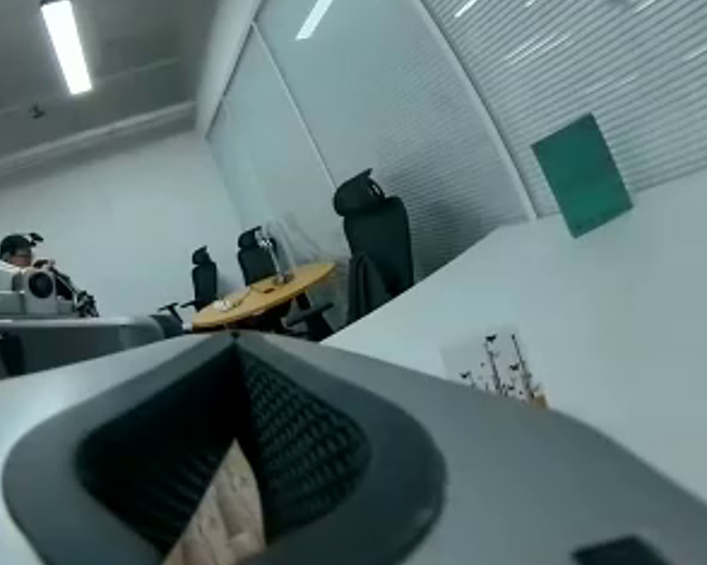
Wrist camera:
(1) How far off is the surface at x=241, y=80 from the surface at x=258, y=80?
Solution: Roughly 0.35 meters
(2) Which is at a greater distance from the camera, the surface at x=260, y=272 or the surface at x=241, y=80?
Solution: The surface at x=260, y=272
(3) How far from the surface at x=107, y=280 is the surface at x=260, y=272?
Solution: Roughly 1.85 meters
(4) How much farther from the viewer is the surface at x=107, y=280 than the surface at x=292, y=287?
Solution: Roughly 1.31 meters
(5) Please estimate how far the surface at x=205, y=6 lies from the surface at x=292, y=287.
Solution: Roughly 2.48 meters
